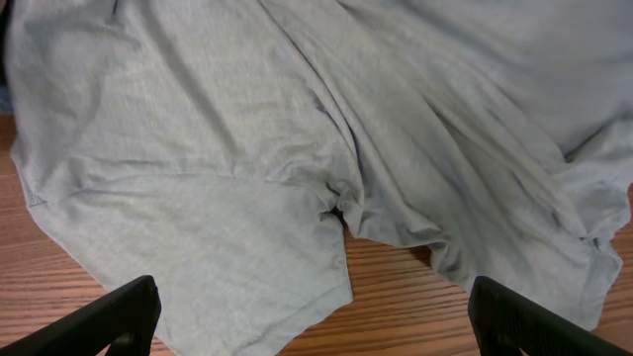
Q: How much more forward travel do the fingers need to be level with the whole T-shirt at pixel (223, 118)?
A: Looks like 0.166 metres.
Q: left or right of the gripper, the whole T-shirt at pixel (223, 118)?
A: Pretty sure it's left.
